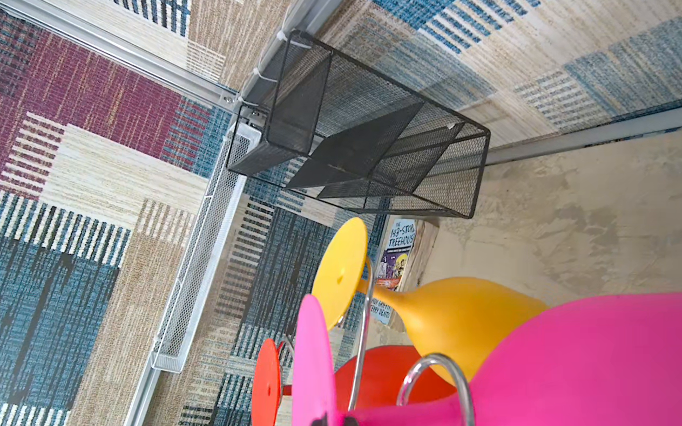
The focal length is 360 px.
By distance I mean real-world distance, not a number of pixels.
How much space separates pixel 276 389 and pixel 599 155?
458 mm

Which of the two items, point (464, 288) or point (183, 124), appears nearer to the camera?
point (464, 288)

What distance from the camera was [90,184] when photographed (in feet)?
2.209

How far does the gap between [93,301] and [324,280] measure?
617mm

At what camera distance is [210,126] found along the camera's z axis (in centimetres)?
77.4

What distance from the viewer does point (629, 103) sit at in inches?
17.46

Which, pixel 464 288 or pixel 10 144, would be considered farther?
pixel 10 144

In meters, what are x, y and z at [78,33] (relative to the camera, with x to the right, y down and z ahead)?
(-0.474, -0.299, 0.659)

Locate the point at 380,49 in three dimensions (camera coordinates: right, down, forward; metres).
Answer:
(0.052, -0.203, 0.502)

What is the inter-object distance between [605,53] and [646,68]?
0.152ft

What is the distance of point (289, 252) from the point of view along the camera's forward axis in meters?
0.840

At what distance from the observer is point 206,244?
0.685 m

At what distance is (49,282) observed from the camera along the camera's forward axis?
63.8 centimetres

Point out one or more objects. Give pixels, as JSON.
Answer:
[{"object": "pink wine glass", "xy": [660, 418]}]

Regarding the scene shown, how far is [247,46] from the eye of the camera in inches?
22.65

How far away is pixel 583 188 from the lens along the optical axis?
46.7 centimetres

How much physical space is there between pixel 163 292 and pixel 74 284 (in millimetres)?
153

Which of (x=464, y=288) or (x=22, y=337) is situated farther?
(x=22, y=337)
